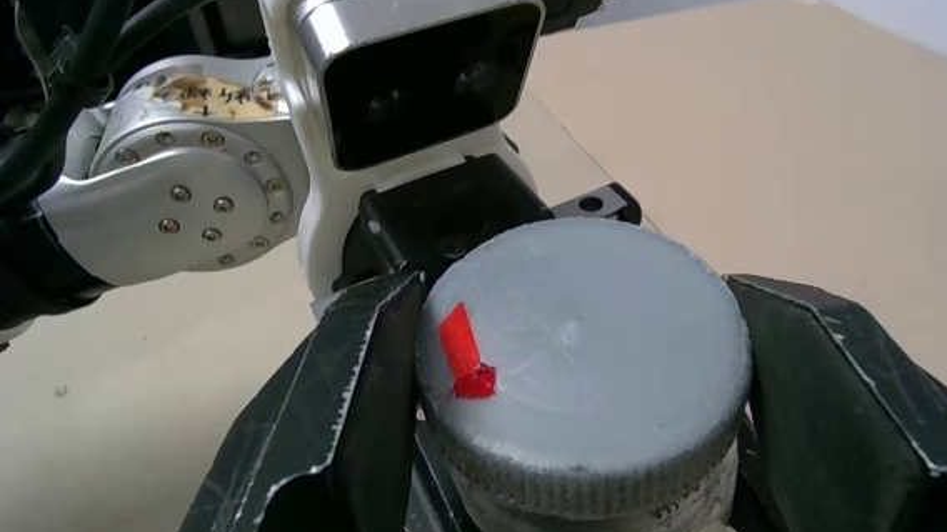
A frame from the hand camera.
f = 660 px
Prompt: Before the grasp: does the lid seen at [584, 359] fit within a 3 inches grip aperture?
[a] Yes
[b] No
Response: [a] Yes

